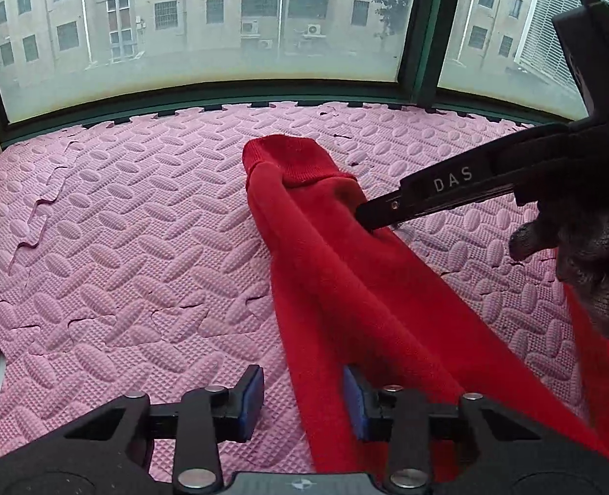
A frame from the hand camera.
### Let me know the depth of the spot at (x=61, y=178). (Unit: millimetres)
Estimated at 283 mm.

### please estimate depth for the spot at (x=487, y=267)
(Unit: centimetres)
The depth is 24.1 cm.

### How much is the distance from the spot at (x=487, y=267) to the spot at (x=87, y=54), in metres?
Roughly 0.497 m in a straight line.

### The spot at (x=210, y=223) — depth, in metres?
Around 0.250 m.

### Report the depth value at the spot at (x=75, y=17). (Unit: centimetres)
I'd estimate 31.5 cm.

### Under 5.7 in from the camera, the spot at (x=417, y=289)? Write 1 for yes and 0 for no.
0

